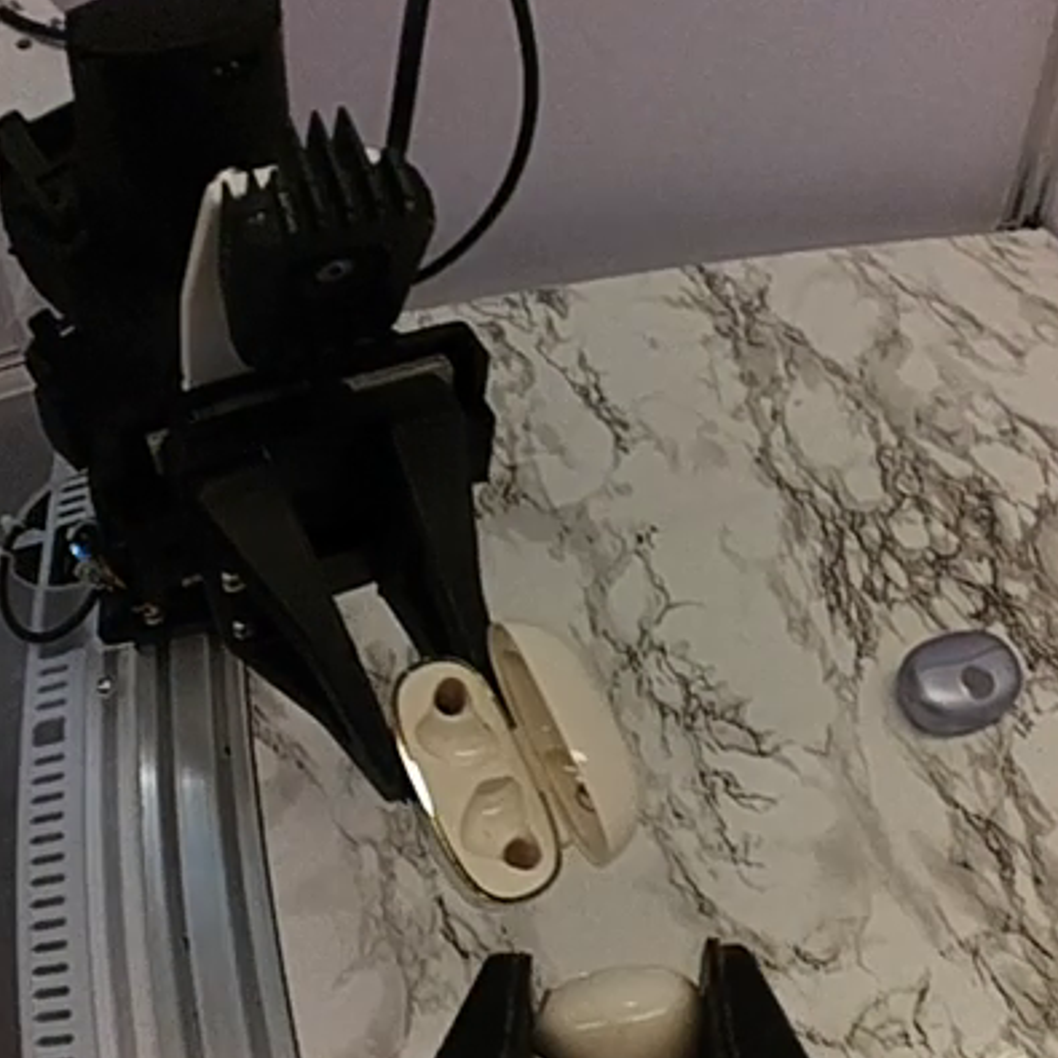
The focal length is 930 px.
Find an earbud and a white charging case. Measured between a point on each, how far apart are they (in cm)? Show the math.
Earbud: at (622, 1027), depth: about 8.0 cm
White charging case: at (510, 791), depth: about 17.8 cm
Gap in the image plane: about 2.2 cm
Depth gap = 17.8 - 8.0 = 9.8 cm
Straight-line distance = sqrt(gap in the image plane^2 + depth gap^2) = sqrt(2.2^2 + 9.8^2) = 10.0 cm
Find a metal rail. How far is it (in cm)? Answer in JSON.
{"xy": [154, 987], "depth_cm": 32.4}
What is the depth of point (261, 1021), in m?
0.319
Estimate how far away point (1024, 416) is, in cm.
57.9
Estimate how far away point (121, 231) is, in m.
0.228
